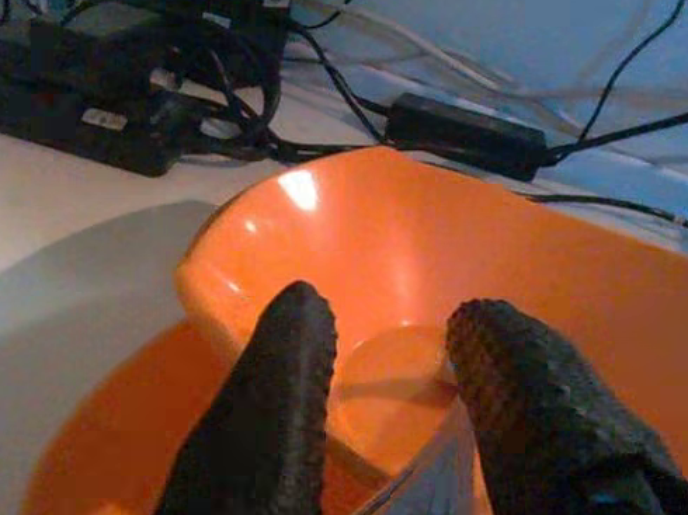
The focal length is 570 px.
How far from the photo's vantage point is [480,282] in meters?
0.246

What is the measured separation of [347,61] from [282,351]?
0.509 meters

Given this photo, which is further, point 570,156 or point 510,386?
point 570,156

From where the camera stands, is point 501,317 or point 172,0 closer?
point 501,317

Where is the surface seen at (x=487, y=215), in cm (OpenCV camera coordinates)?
(6.3, -1.8, 24.9)

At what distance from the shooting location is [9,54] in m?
0.326

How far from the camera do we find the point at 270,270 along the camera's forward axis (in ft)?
0.647

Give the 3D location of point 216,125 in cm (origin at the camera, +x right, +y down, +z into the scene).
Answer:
(-9.0, -9.2, 39.9)

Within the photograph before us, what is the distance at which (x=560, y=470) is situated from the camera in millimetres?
60

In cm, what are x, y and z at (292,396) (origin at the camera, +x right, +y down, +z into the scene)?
(-0.6, 1.7, 6.8)

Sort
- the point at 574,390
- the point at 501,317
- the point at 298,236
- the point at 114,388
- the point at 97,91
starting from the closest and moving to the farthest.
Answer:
1. the point at 574,390
2. the point at 501,317
3. the point at 114,388
4. the point at 298,236
5. the point at 97,91

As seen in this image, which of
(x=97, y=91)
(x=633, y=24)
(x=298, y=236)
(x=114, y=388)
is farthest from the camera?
(x=633, y=24)

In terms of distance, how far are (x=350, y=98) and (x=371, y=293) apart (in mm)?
312

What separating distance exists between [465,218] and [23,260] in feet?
0.642

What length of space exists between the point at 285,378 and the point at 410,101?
1.474 ft

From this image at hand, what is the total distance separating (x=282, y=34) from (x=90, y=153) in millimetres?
258

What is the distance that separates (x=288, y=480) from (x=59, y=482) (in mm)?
110

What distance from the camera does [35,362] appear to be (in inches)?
7.84

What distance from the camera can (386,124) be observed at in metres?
0.486

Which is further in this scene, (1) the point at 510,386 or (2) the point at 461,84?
(2) the point at 461,84

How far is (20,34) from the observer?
328mm

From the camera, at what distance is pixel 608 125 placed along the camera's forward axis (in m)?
0.467

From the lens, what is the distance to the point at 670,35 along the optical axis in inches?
16.68
